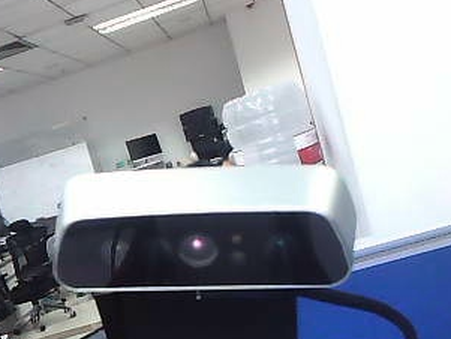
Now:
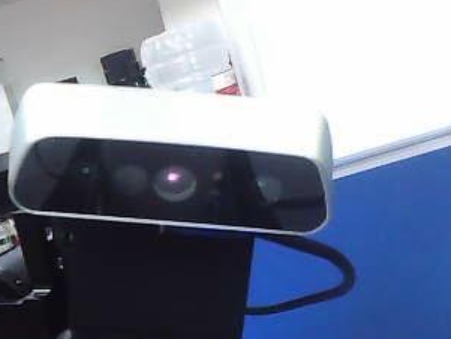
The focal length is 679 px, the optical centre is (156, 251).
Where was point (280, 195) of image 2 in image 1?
moved
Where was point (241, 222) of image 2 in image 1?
moved
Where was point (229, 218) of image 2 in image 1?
moved
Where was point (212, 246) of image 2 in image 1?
moved
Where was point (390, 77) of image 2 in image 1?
out of view
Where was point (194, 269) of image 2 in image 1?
moved
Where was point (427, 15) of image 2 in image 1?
out of view
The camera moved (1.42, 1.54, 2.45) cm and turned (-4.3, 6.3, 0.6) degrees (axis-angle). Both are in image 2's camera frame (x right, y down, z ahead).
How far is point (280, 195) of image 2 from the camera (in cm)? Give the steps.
In image 1: it moved, so can't triangulate
Depth by eye ≈ 14.5 cm
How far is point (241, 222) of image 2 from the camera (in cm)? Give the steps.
In image 1: it moved, so can't triangulate
Depth by eye ≈ 15.2 cm
